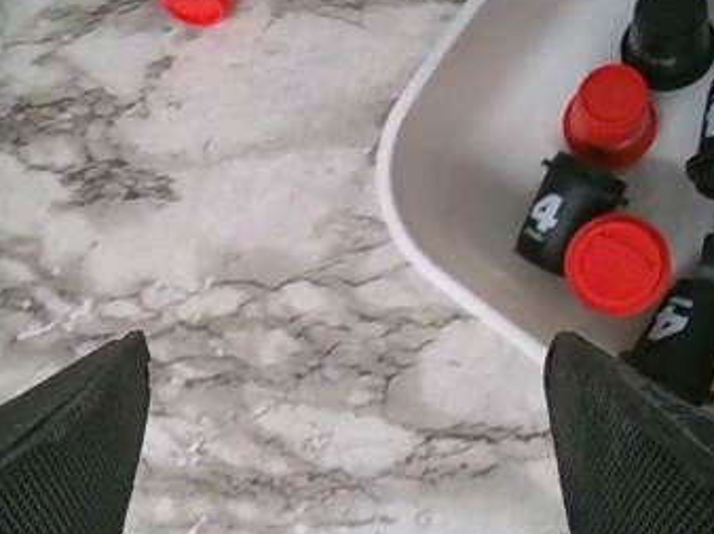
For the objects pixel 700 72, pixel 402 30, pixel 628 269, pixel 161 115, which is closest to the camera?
pixel 628 269

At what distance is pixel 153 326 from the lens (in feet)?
1.305

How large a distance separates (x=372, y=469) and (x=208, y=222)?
139 mm

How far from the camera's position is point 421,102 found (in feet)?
1.004

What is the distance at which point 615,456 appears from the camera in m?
0.110

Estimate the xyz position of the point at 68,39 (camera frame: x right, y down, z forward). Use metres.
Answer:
(-0.152, -0.120, 0.434)

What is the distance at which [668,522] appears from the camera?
0.302 ft

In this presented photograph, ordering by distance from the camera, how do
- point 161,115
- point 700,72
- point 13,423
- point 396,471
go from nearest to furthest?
1. point 13,423
2. point 700,72
3. point 396,471
4. point 161,115

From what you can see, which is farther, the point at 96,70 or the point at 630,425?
the point at 96,70

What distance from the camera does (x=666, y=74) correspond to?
319mm

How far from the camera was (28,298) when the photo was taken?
0.422 m

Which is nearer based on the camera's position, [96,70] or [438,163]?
[438,163]

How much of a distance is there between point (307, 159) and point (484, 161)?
0.277 feet

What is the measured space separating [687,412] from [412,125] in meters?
0.216

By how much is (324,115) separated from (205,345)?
0.395 ft

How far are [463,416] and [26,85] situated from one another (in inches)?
11.29

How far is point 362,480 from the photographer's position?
35.7 centimetres

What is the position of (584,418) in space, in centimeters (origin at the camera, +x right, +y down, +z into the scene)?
(3.4, 2.3, 12.5)

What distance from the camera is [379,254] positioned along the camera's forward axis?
1.205 ft

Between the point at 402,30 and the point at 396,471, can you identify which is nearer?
the point at 396,471

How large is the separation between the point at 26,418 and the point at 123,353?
0.106 ft

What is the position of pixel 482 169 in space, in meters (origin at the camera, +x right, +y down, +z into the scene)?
(0.053, -0.041, 0.349)

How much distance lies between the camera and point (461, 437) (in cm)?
34.7
